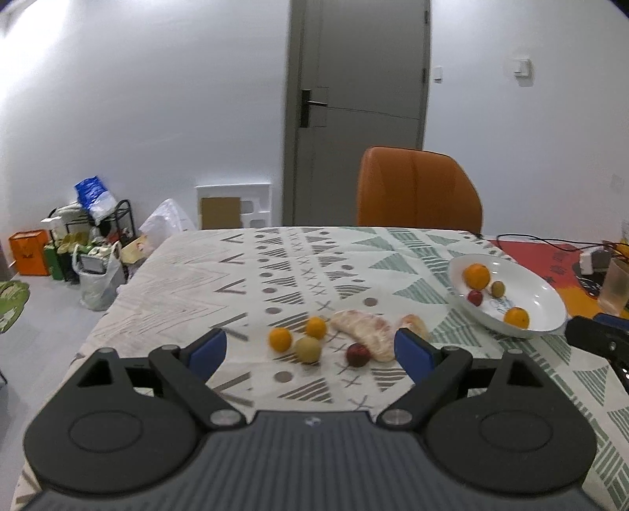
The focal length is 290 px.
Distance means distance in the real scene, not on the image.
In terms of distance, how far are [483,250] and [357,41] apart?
1.54m

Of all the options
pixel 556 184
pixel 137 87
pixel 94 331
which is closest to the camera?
pixel 94 331

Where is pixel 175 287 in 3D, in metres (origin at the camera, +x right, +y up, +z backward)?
(-0.194, -0.035, -0.382)

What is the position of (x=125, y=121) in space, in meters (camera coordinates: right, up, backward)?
(-1.139, 0.864, -1.366)

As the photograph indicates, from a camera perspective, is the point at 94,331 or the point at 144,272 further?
the point at 144,272

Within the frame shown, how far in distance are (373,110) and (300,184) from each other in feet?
2.15

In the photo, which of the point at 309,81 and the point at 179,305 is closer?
the point at 179,305

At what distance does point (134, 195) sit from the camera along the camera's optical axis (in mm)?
1588

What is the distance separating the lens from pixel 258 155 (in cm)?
162.5

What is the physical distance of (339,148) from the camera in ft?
5.49

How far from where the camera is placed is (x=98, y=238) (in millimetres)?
1461

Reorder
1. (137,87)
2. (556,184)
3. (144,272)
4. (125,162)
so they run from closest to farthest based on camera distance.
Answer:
(144,272) < (556,184) < (137,87) < (125,162)

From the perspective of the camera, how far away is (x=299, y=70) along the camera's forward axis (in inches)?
55.85

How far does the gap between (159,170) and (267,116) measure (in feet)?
2.42

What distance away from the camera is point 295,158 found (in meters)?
1.66

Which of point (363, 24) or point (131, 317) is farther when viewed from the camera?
point (363, 24)

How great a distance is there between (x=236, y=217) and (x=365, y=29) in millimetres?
1431

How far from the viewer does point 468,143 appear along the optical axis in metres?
1.26

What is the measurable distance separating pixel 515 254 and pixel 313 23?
1.62 m

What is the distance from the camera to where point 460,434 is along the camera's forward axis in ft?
0.16

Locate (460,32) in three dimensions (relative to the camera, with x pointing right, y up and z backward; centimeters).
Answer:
(81.9, 127.0, -107.8)

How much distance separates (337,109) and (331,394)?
1.67m

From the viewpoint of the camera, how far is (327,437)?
53mm
